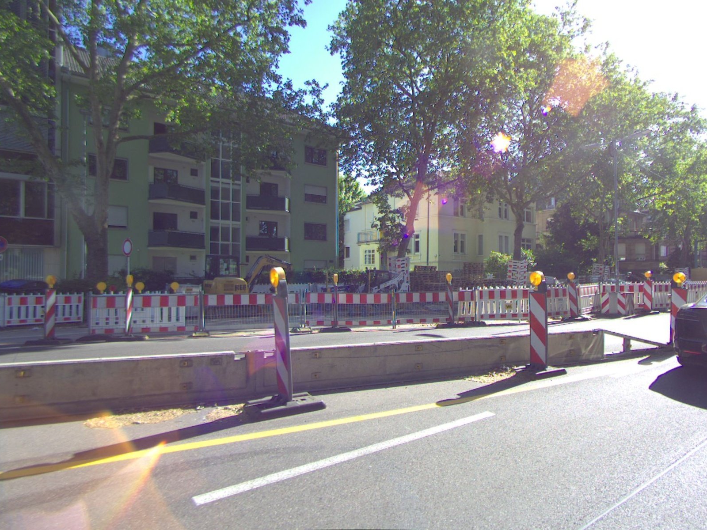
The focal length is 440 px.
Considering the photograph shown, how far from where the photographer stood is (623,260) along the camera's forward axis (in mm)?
60302

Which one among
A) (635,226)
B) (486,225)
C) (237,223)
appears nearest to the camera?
(237,223)

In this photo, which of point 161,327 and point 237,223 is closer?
point 161,327

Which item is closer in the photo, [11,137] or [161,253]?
[11,137]

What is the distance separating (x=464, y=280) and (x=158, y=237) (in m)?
19.8

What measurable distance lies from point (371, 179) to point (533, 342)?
2581cm

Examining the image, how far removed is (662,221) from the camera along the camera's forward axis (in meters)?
50.1

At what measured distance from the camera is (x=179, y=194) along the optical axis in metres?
27.3

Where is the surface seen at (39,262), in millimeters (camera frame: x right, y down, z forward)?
(-17056, -151, 24096)

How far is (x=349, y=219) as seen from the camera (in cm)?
5755

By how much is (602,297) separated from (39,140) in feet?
71.3

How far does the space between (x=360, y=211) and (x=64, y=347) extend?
157ft

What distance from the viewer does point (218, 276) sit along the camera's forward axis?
60.2ft

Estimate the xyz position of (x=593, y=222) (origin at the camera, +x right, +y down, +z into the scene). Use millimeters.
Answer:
(25368, -4277, 45377)

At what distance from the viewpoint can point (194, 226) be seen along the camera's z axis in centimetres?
2951

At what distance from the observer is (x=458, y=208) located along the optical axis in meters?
44.5

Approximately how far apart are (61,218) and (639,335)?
27.1 metres

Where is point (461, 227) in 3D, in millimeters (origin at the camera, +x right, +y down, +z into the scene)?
(10865, -3678, 43636)

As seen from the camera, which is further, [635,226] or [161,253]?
[635,226]

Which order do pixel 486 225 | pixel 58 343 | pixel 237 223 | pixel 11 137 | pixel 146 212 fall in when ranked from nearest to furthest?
pixel 58 343 → pixel 11 137 → pixel 146 212 → pixel 237 223 → pixel 486 225

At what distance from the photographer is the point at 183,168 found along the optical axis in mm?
29132

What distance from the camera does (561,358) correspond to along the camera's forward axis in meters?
7.08

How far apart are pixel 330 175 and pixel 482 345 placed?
2928 centimetres
